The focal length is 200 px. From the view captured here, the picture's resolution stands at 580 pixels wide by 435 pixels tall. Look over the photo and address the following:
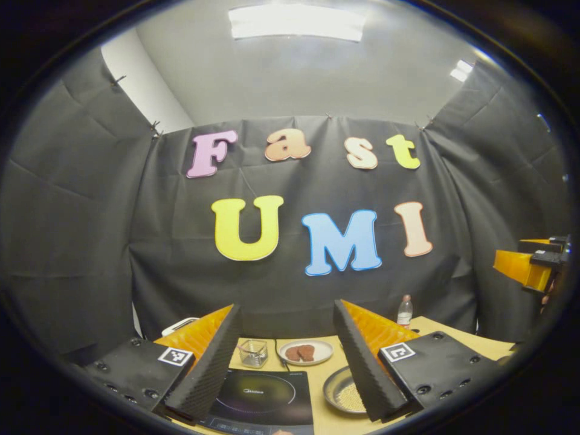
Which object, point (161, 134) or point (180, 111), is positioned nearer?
point (161, 134)

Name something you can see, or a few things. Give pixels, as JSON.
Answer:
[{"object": "pot", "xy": [345, 396]}, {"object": "glass cup", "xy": [253, 353]}, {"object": "black induction cooktop", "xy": [257, 396]}]

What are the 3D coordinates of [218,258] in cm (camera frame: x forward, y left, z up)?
(84.0, 33.4, -22.0)

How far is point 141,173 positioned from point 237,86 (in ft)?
6.632

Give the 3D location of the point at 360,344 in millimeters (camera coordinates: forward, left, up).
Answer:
(76, -39, -76)

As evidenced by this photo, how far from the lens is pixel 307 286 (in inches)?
32.74

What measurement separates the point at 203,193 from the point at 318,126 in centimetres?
88.2

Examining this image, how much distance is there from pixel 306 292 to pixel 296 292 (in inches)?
1.87

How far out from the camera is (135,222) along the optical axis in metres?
0.832

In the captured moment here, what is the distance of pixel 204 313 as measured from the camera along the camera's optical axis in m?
0.775

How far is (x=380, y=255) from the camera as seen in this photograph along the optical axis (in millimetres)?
863

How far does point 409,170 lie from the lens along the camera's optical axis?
103.5 cm

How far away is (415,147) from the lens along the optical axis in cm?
111.4

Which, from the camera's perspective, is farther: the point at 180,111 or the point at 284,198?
the point at 180,111

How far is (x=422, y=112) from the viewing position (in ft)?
6.508

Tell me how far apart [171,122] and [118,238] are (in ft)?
6.961

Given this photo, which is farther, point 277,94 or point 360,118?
point 277,94

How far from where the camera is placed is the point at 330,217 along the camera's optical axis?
3.027ft
